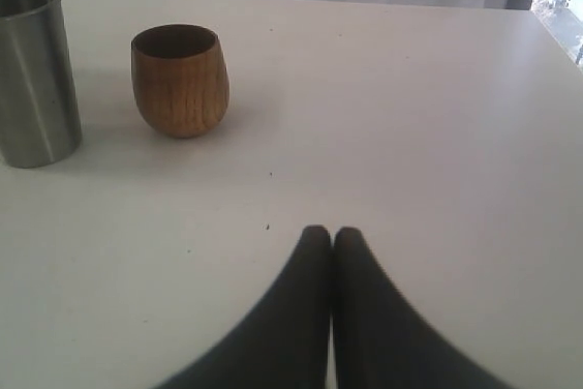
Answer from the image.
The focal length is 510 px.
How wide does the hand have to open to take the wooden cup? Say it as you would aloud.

Eight centimetres

